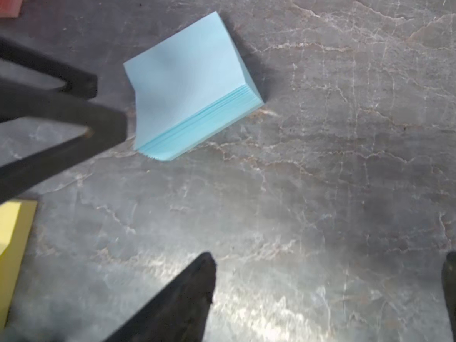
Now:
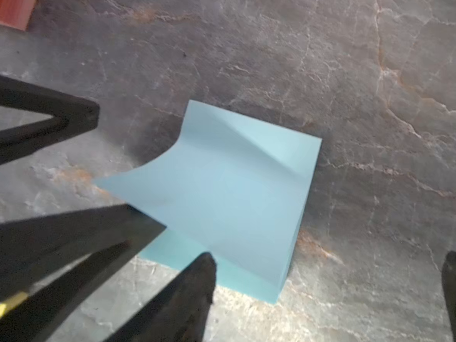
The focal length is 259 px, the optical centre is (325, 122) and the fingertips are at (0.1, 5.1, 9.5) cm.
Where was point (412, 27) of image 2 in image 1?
out of view
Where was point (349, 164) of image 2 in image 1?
[271, 47]
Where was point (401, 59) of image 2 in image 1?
out of view
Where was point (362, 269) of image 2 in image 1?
[292, 115]
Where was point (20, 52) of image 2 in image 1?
[15, 32]
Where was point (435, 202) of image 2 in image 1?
[337, 56]
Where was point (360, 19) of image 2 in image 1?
out of view
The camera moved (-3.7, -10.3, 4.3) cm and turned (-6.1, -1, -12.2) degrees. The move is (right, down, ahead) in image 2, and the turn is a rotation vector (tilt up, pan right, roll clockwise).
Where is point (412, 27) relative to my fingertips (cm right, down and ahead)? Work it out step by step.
Same point in image 1: out of view, so can't triangulate
Depth: about 15.4 cm
Right of the camera: about 5.2 cm
Down from the camera: about -5.2 cm
Offset = (right, down, depth) - fingertips = (5.2, -5.2, 15.4) - (0.1, 5.1, 9.5) = (5.1, -10.3, 5.9) cm
Would the fingertips close on that exact spot? no
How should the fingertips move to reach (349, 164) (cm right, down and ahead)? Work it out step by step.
Same point in image 1: (271, 47)
Lens distortion: small
Without the rotation = (271, 47) rotated by (6.1, 1, 12.2) degrees = (294, 7)
Shift in y = 7 - 164 = -157 px
Pixels from centre = 7 - 122 = -115 px
Depth = (focal length * move down - pixels from centre * move ahead) / shift = (259 * (-10.3) - (-115) * 4.3) / (-157) = (-2667.7 - (-494.5)) / (-157) = -2173.2 / (-157) = 13.8 cm
Right of the camera: about 1.3 cm
Down from the camera: about 2.1 cm
Offset = (right, down, depth) - fingertips = (1.3, 2.1, 13.8) - (0.1, 5.1, 9.5) = (1.2, -3.0, 4.3) cm
Would the fingertips close on that exact spot? no
